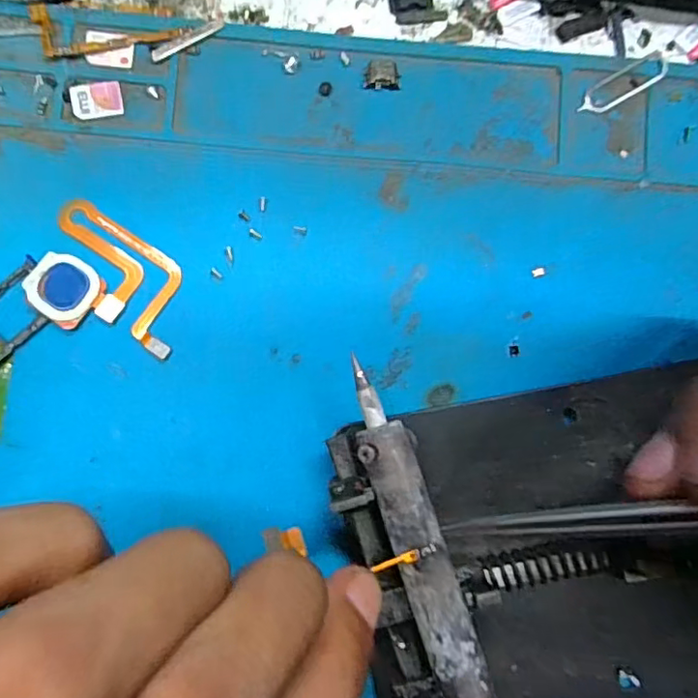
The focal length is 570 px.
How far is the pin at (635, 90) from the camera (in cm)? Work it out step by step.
Edge pixels: (577, 112), (666, 59)
True size ~ 2.8 cm
Size in pixels = sqrt((666 - 577)**2 + (112 - 59)**2) = 104 px
Distance = focal length * true size / size in pixels = 570 * 2.8 / 104 = 15.3 cm
